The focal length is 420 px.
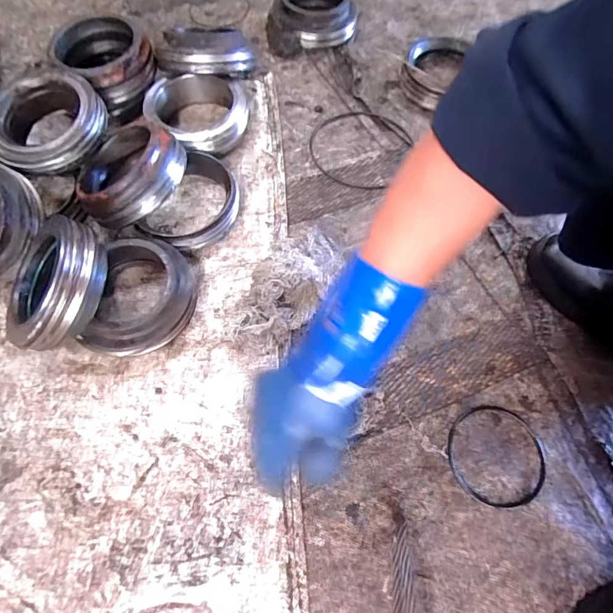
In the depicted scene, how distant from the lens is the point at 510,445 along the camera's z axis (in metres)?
0.495

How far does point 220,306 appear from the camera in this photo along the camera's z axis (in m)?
0.556

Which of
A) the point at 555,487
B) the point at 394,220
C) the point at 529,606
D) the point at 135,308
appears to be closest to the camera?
the point at 394,220

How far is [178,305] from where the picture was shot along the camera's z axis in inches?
20.62

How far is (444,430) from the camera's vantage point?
49.9 cm

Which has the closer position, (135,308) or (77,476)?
(77,476)

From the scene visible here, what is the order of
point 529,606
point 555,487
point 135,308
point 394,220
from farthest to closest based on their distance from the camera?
point 135,308
point 555,487
point 529,606
point 394,220

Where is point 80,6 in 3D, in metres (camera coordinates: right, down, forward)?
(-0.443, -0.589, 0.828)

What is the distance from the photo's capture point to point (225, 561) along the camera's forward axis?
1.430 feet

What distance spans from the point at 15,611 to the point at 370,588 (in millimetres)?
352

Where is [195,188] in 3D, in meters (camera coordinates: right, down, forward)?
(-0.167, -0.178, 0.636)

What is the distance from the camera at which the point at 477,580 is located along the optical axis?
438 mm

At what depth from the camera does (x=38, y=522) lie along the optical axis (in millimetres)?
450

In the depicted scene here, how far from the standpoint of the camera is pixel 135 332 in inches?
19.69

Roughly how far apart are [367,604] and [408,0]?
1.010 m

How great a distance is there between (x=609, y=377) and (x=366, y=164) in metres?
0.442

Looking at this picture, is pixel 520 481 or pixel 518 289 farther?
pixel 518 289

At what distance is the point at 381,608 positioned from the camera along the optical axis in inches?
16.75

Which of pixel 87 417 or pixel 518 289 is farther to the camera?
pixel 518 289

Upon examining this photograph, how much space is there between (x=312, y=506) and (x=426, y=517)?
0.126m

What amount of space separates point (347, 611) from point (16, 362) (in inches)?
18.59

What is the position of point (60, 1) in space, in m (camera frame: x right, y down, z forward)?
(-0.480, -0.595, 0.822)

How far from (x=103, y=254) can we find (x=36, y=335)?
0.118m
